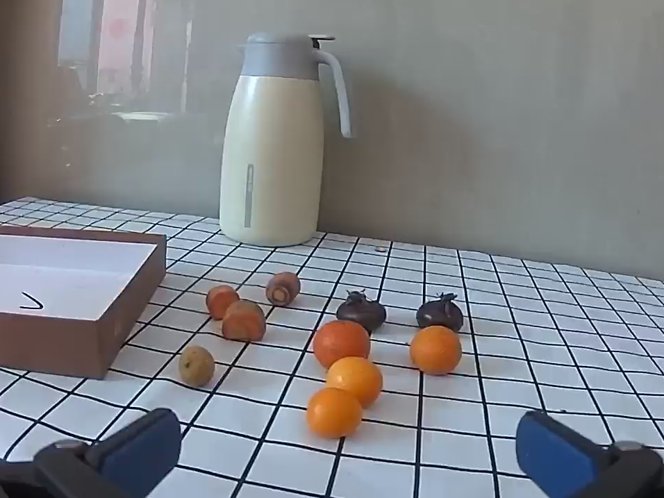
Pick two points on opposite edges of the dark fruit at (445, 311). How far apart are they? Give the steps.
Physical span ≈ 3.9 cm
Opposite edges: (420, 308), (462, 313)
Apparent span = sqrt((462 - 420)^2 + (313 - 308)^2) = 42 px
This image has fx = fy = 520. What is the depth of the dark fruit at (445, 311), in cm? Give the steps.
Distance from the camera = focal length * physical span / apparent span = 520 * 3.9 / 42 = 48.3 cm
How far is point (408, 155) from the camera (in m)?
0.720
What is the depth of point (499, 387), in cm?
38.7
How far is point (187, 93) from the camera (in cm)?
73.3
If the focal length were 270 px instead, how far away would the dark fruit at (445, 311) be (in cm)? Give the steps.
Distance from the camera = focal length * physical span / apparent span = 270 * 3.9 / 42 = 25.1 cm
